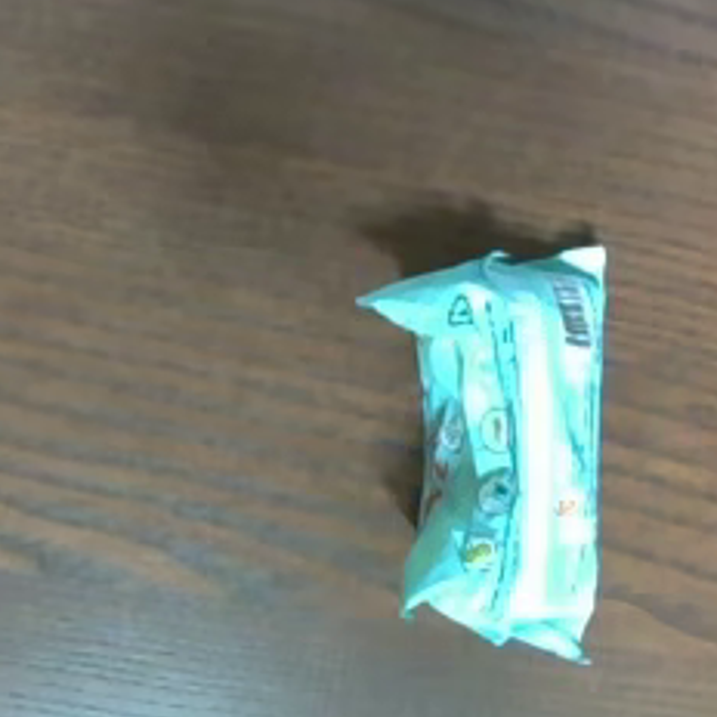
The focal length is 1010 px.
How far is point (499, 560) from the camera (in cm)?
27.6
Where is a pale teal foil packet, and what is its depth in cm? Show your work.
Location: (502, 313)
Edge pixels: (482, 261), (482, 632)
Size in the image = 632 - 261 = 371 px
Actual size ≈ 10.6 cm
Depth = focal length × actual size / size in the image = 1010 × 10.6 / 371 = 28.9 cm
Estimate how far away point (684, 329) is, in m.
0.33
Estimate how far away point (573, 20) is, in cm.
33.2
